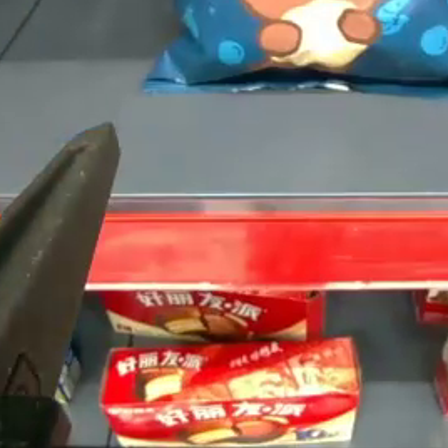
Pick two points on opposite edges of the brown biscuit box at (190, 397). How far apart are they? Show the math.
Physical size ~ 23.4 cm
Edges: (100, 402), (358, 389)
Size in pixels = sqrt((358 - 100)**2 + (402 - 389)**2) = 258 px
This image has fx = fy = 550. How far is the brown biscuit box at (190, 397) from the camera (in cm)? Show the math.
Depth = focal length * physical size / size in pixels = 550 * 23.4 / 258 = 49.9 cm
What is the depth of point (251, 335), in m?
0.608
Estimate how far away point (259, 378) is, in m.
0.510
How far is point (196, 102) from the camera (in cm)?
32.7
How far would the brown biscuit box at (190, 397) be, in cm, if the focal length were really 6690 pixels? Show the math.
Depth = focal length * physical size / size in pixels = 6690 * 23.4 / 258 = 606.8 cm
